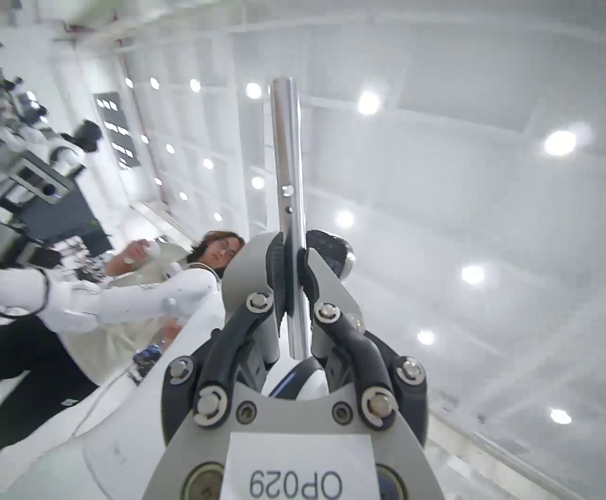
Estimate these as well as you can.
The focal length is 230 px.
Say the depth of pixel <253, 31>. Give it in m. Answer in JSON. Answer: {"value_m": 3.489}
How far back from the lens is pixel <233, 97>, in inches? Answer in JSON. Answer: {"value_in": 164.0}
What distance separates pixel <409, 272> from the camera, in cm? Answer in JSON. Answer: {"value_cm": 345.6}
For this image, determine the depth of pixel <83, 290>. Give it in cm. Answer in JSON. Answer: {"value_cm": 52.6}
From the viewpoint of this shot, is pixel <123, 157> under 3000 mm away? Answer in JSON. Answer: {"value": false}
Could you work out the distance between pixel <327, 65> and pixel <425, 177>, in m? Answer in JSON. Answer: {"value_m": 2.062}
